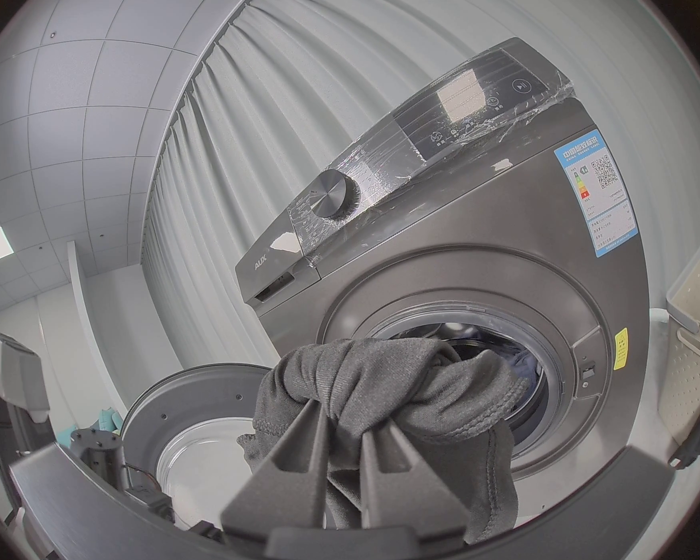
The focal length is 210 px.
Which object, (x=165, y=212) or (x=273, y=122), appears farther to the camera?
(x=165, y=212)

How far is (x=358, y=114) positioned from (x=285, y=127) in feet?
1.365

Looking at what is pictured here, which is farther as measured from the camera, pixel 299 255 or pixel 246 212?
pixel 246 212

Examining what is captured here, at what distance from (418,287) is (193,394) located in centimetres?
36.1

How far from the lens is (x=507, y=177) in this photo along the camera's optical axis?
159 mm

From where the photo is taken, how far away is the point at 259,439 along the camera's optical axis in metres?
0.077

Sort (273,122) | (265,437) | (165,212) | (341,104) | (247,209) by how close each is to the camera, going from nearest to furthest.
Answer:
(265,437)
(341,104)
(273,122)
(247,209)
(165,212)

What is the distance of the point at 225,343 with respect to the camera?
5.257ft

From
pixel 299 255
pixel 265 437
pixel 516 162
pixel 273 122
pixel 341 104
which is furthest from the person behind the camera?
pixel 273 122

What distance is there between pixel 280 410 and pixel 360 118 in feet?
3.027

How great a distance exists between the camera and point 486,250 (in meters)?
0.193

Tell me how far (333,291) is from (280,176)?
0.883m

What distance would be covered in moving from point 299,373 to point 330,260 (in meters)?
0.212

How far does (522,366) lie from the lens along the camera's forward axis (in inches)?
16.41

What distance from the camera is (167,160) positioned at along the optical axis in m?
1.563

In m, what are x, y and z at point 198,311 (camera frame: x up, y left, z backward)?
(-0.312, 1.486, -1.745)

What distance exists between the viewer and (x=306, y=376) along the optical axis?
7.6 cm

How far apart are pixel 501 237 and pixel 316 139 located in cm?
86.9

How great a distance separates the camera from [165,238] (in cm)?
188.0

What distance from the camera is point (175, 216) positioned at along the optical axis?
1613mm

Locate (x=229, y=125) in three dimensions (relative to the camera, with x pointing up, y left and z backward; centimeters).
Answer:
(98.4, 74.8, -101.0)

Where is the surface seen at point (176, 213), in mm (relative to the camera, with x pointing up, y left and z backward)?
(663, 1681, -1593)

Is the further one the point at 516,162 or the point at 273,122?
the point at 273,122
